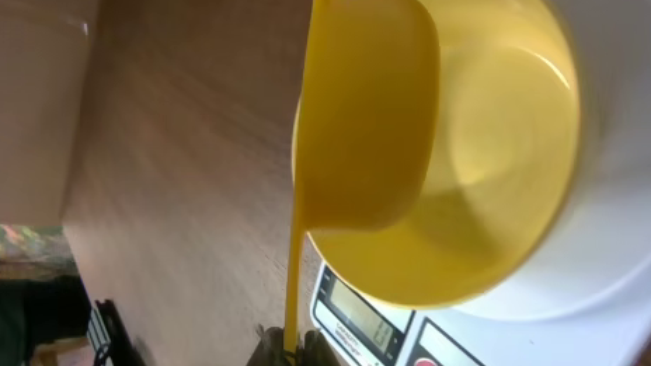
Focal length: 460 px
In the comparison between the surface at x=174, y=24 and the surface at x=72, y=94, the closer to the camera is the surface at x=174, y=24.
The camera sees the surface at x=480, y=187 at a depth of 18.4 cm.
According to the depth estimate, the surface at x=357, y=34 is 9.3 cm from the camera.
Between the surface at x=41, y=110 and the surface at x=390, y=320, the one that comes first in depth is the surface at x=390, y=320.
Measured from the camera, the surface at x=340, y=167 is 9.3 cm away.
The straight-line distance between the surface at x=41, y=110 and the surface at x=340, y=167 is 88.1 cm.
